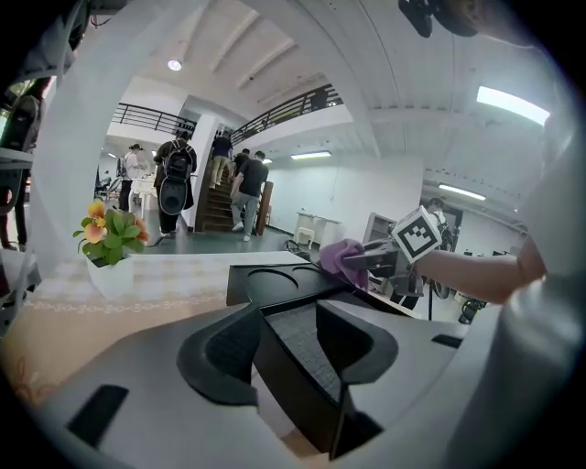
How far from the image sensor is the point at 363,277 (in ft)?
0.948

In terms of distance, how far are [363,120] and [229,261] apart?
2.560 metres

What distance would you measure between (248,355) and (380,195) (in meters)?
3.259

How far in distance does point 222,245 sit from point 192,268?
73.17 inches

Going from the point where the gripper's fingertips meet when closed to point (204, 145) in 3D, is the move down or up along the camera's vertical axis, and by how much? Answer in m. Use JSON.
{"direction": "up", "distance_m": 1.585}

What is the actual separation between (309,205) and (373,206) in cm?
158.1

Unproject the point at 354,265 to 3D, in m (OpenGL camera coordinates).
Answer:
(0.139, -0.064, -0.274)

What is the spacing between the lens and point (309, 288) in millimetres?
215

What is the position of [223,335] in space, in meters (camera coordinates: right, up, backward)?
(-0.033, -0.051, -0.057)

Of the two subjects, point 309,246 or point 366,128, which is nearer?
point 366,128

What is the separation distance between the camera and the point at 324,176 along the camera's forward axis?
3340mm

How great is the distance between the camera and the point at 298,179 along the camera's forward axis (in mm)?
3797

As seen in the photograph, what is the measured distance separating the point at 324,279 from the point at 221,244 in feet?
6.817

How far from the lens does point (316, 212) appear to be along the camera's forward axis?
3447mm

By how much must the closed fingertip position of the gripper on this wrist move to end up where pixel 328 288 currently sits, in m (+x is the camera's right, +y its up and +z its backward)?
(0.060, -0.040, -0.118)

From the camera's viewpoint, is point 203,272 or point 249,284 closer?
point 249,284

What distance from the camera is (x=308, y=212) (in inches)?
141.11

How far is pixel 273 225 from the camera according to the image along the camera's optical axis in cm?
430.5

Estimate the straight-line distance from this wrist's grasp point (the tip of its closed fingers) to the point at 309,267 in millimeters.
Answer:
198

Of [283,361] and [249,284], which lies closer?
[283,361]

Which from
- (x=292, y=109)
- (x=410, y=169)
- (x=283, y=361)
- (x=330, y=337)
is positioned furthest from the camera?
(x=292, y=109)

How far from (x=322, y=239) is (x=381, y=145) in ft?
7.922

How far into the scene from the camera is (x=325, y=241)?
3016mm

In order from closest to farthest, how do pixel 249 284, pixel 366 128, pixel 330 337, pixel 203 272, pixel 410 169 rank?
pixel 330 337 → pixel 249 284 → pixel 203 272 → pixel 366 128 → pixel 410 169

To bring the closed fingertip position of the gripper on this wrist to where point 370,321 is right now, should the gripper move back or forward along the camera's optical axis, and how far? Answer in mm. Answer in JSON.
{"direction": "back", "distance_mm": 58}

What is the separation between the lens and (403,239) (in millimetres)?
192

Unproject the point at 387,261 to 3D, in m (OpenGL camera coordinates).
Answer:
(0.185, -0.050, -0.226)
